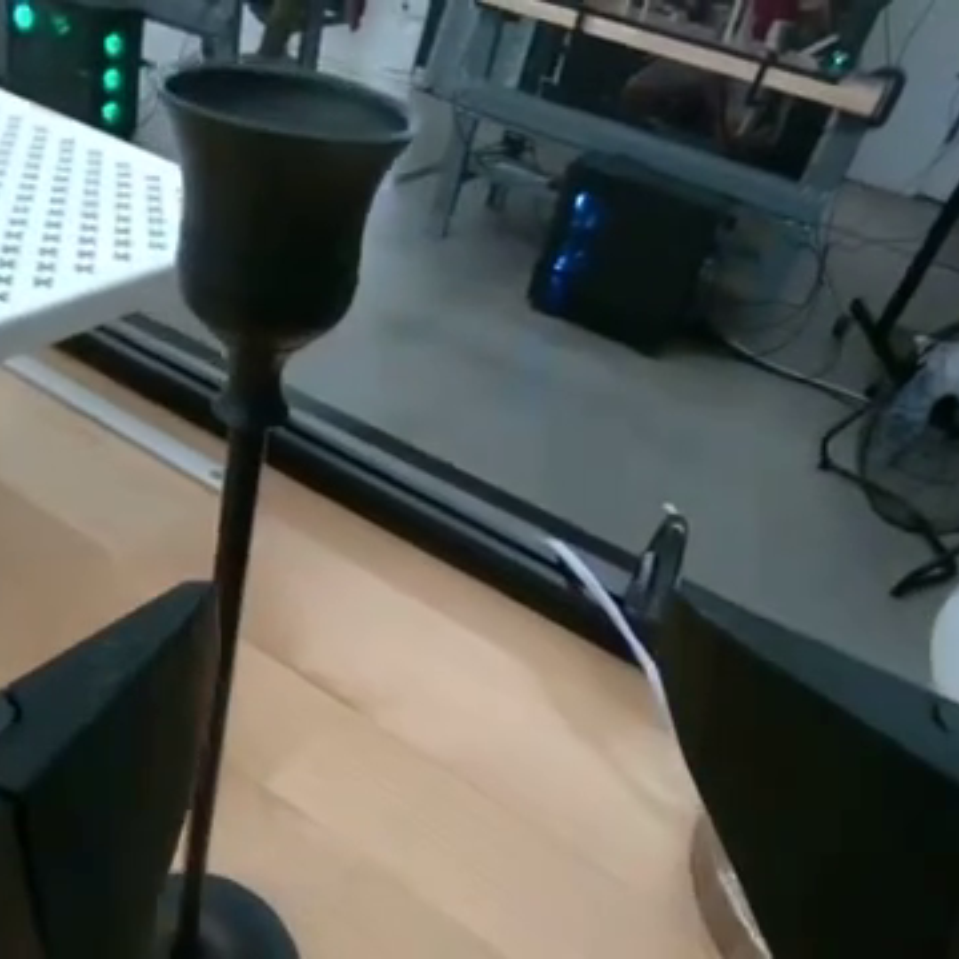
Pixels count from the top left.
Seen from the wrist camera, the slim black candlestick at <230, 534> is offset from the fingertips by 32 mm left.
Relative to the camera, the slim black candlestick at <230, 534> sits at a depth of 139 mm.
